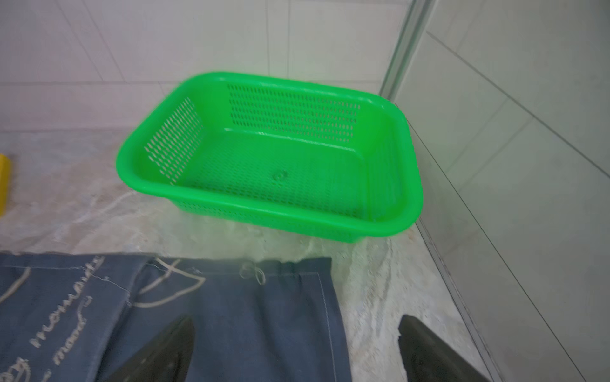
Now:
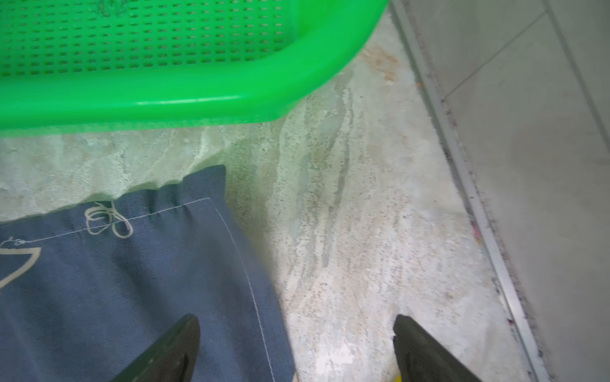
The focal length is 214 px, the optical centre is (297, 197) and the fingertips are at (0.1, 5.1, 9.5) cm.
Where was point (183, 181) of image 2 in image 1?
[300, 262]
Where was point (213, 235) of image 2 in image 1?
[310, 296]
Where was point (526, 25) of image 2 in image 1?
[474, 232]
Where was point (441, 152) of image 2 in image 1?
[443, 283]
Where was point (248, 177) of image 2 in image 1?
[333, 269]
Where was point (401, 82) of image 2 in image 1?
[417, 241]
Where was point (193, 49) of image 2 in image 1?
[313, 202]
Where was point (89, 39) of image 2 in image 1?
[264, 186]
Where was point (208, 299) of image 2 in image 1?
[304, 337]
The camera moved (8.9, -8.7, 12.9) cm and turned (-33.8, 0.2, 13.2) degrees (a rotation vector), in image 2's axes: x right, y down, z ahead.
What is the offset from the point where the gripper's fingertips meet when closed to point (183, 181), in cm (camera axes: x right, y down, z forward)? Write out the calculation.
Same point in image 1: (300, 262)
Lens distortion: small
With the camera's turn undone = (300, 262) rotated by (33.8, -0.2, -13.2) degrees = (299, 131)
Parallax in x = 299 - 183 = 116 px
Pixels from centre = 299 - 297 = 2 px
Depth = (focal length · move right - pixels from centre · move ahead) / parallax = (214 · 8.9 - 2 · 12.9) / 116 = (1904.6 - 25.8) / 116 = 1878.8 / 116 = 16.2 cm
Right of the camera = (x - centre x) · depth / focal length = (183 - 297) · 16.2 / 214 = -8.6 cm
Down from the camera = (y - centre y) · depth / focal length = (181 - 197) · 16.2 / 214 = -1.2 cm
From the fingertips = (right, down, depth) - fingertips = (-8.6, -1.2, 16.2) - (0.1, 5.1, 9.5) = (-8.7, -6.3, 6.7) cm
Between the fingers? no
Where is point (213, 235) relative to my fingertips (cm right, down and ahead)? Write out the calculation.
Same point in image 1: (310, 296)
Lens distortion: small
With the camera's turn undone = (310, 296) rotated by (33.8, -0.2, -13.2) degrees = (315, 159)
Parallax in x = 315 - 213 = 102 px
Pixels from centre = 315 - 297 = 18 px
Depth = (focal length · move right - pixels from centre · move ahead) / parallax = (214 · 8.9 - 18 · 12.9) / 102 = (1904.6 - 232.2) / 102 = 1672.4 / 102 = 16.4 cm
Right of the camera ≈ -6.5 cm
Down from the camera ≈ 2.7 cm
From the fingertips = (right, down, depth) - fingertips = (-6.5, 2.7, 16.4) - (0.1, 5.1, 9.5) = (-6.6, -2.4, 6.9) cm
Between the fingers? no
